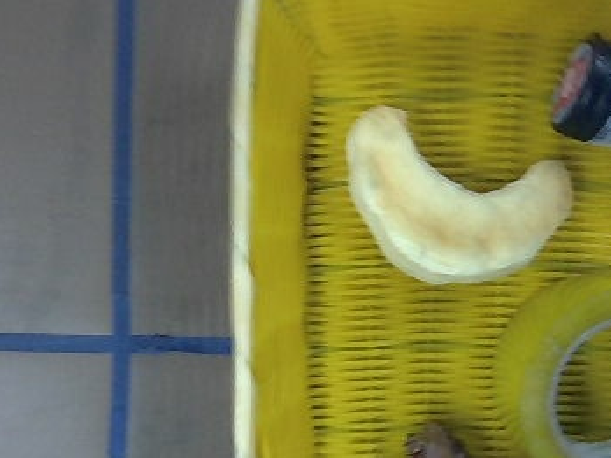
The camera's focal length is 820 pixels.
Camera distance of point (67, 272)? I need it in m.
Answer:
0.423 meters
How long would a straight line from point (422, 127) to point (55, 113) be? I need it in m.
Answer:
0.187 meters
Estimate the distance from the camera to point (76, 18). I need it in m.
Answer:
0.418 meters
